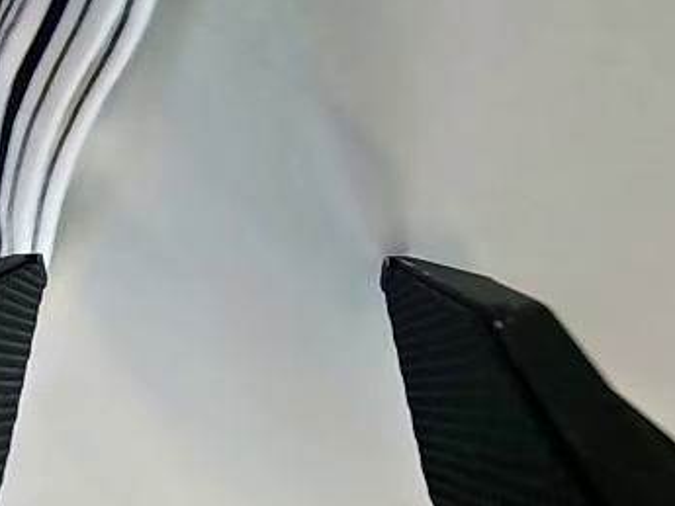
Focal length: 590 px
Relative to the camera, the spot at 386,307 sits at a depth of 10.5 centimetres.
distance from the spot at 595,206 to the spot at 402,4 is roughly 3.8 centimetres
Along the camera's viewing axis, the spot at 595,206 is 8.5 centimetres out.
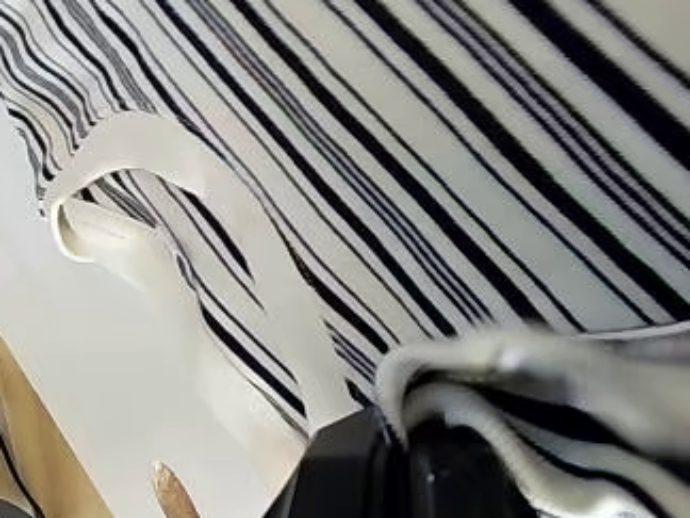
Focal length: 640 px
Relative to the camera, the spot at 363,120 sits at a depth of 12.9 centimetres.
distance from the spot at 128,237 to the spot at 363,120 is roughly 10.2 centimetres
Along the camera's viewing axis, the spot at 128,237 is 20.3 centimetres out.
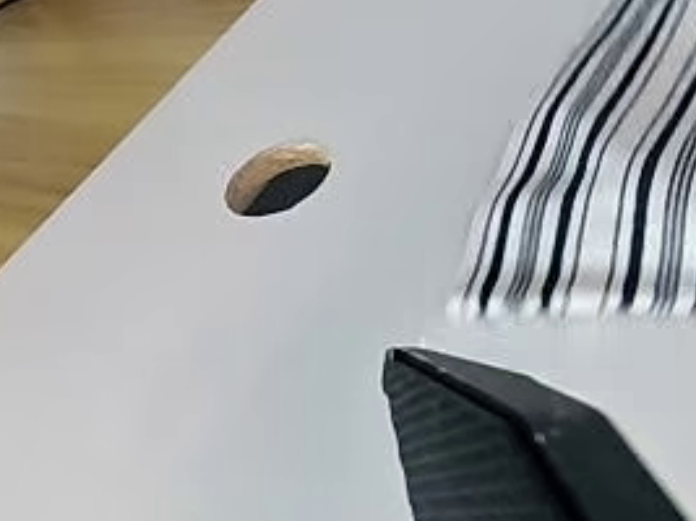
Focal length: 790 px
Relative to the camera, the spot at 259,58 sits at a depth of 43.9 centimetres.
distance from the spot at 48,61 to the spot at 668,35 is roughly 40.7 centimetres
Along the camera's viewing axis, the spot at 689,243 is 25.5 centimetres out.
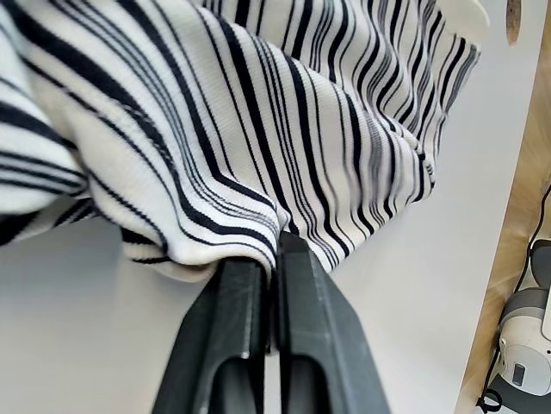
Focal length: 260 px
Relative to the camera, the spot at 445,101 sits at a depth of 16.5 centimetres.
distance from the spot at 416,21 to the spot at 275,86 is roughly 10.1 centimetres
Along the camera's viewing axis, the spot at 416,21 is 13.1 centimetres out.
